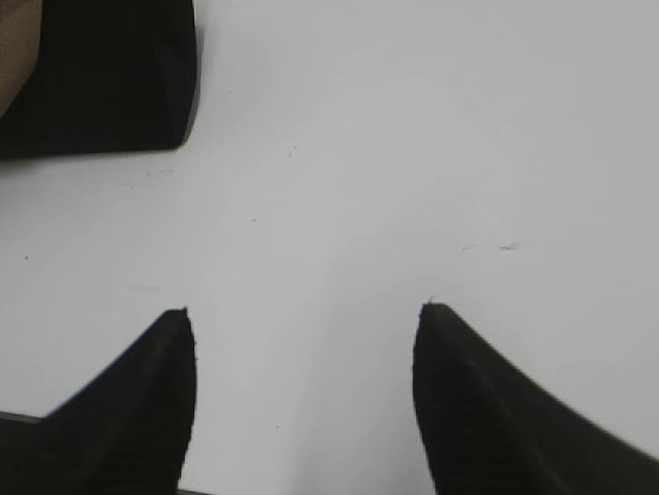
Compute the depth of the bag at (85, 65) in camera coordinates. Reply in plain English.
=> The bag at (85, 65) appears at a camera distance of 38.5cm.
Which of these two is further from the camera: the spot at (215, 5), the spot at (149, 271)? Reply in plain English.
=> Of the spot at (215, 5) and the spot at (149, 271), the more remote from the camera is the spot at (215, 5).
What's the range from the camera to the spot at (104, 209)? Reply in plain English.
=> Relative to the camera, the spot at (104, 209) sits at a depth of 41.4cm.
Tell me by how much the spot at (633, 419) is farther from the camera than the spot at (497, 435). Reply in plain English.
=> Taking the spot at (497, 435) as the reference, the spot at (633, 419) is farther away by 26.5cm.
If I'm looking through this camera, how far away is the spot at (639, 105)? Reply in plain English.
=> From the lens, the spot at (639, 105) is about 47.9cm away.
